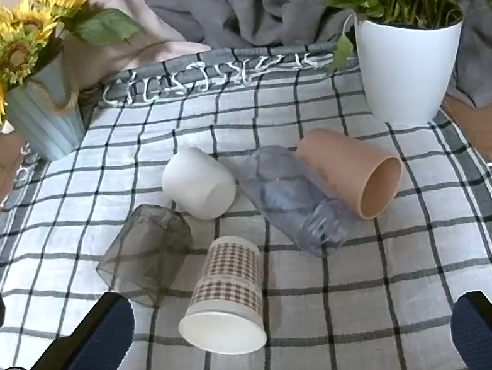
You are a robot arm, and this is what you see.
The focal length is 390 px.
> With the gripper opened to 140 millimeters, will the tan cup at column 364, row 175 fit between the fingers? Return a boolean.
true
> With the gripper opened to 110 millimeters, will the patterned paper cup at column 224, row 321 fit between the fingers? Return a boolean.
true
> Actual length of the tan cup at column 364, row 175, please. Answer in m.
0.111 meters
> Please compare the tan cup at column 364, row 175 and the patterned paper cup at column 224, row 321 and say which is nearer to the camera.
the patterned paper cup
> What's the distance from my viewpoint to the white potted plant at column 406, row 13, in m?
0.446 meters
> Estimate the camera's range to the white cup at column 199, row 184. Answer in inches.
15.8 inches
